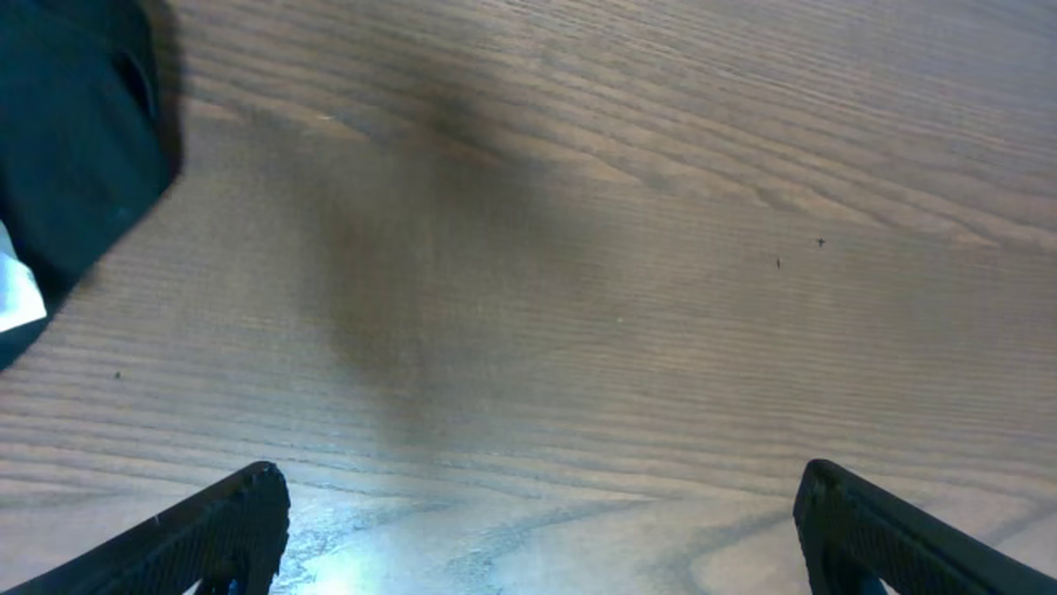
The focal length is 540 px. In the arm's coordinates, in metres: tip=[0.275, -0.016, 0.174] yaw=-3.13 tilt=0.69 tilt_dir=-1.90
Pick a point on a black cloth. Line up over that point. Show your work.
Black cloth: pixel (86, 172)
Going straight down, the gripper lands at: (432, 432)
Error right in the picture ≈ -0.152 m
Error up in the picture ≈ 0.109 m
Picture right, in the arm's axes = (cos(yaw), sin(yaw)) = (cos(-3.13), sin(-3.13)) = (-1.000, -0.012)
Picture up, in the arm's axes = (-sin(yaw), cos(yaw)) = (0.012, -1.000)
Move = error right * picture right + error up * picture up = -0.152 * (-1.000, -0.012) + 0.109 * (0.012, -1.000) = (0.153, -0.107) m
Goal = tip + move = (0.275, -0.016) + (0.153, -0.107) = (0.428, -0.123) m
Length of the move = sqrt(0.153^2 + (-0.107)^2) = 0.187 m
Already lined up (within 0.02 m)? 0.187 >= 0.02, so no
